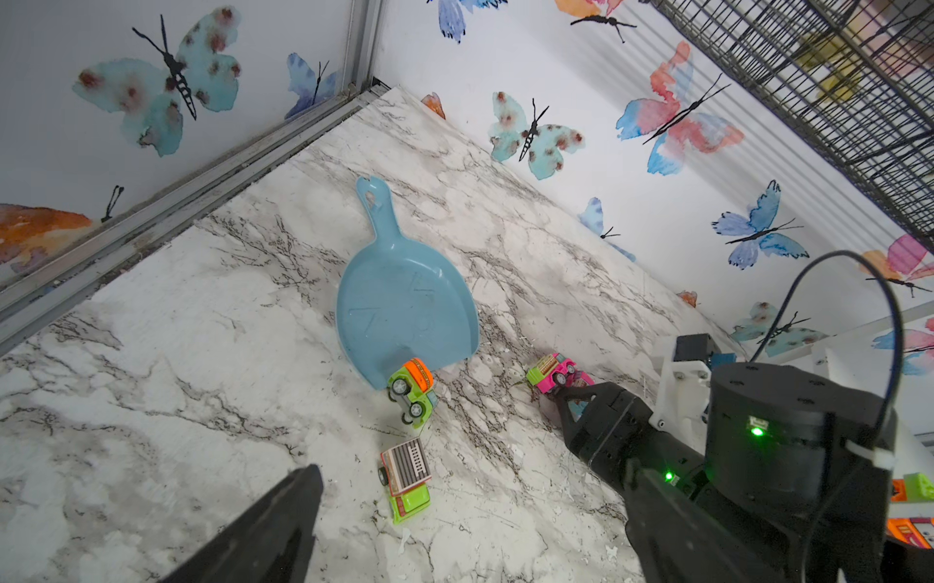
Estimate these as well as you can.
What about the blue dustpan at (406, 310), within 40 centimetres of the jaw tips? yes
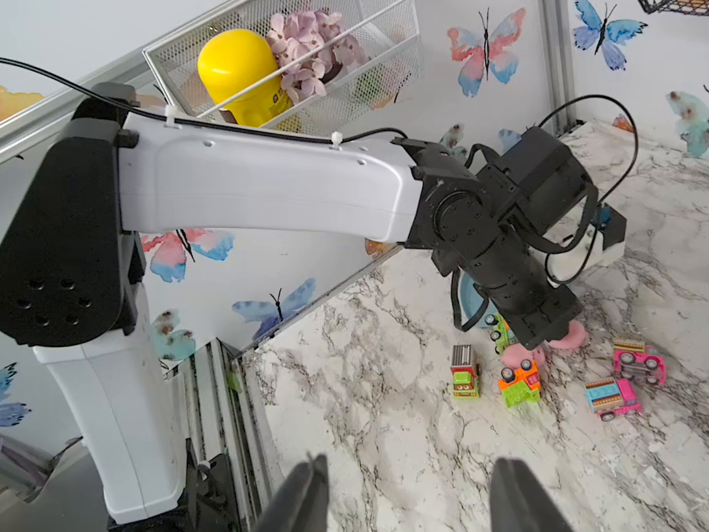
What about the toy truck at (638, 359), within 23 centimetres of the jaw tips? no
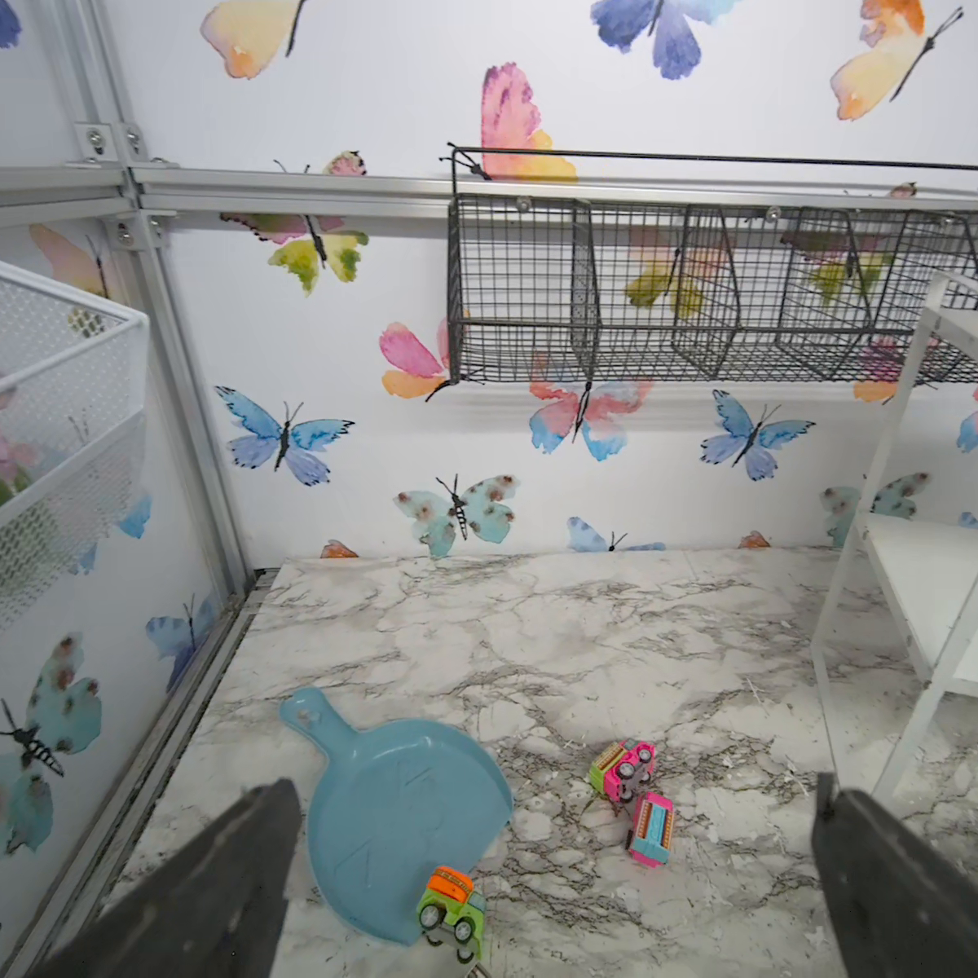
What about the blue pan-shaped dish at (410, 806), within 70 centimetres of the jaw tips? yes
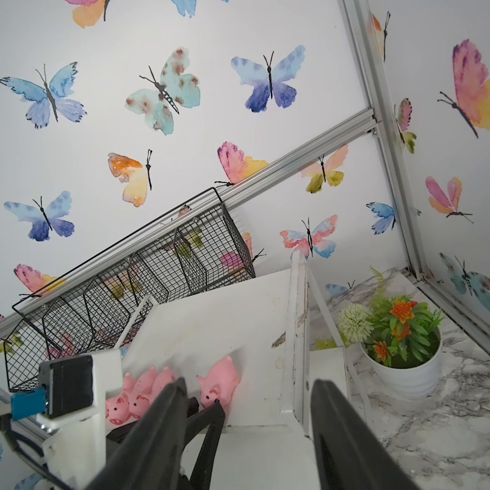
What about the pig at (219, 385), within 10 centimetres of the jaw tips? no
